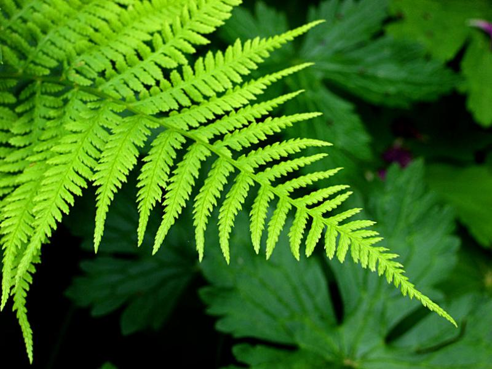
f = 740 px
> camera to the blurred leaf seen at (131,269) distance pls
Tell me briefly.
From the viewpoint of this photo, the blurred leaf seen at (131,269) is 0.511 m away.
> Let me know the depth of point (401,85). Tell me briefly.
From the lens, point (401,85) is about 0.535 m away.
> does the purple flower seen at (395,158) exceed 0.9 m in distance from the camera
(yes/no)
No
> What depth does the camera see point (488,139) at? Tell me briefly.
The estimated depth of point (488,139) from the camera is 0.629 m.
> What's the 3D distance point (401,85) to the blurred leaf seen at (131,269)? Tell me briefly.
Measured point to point, point (401,85) and the blurred leaf seen at (131,269) are 0.234 m apart.
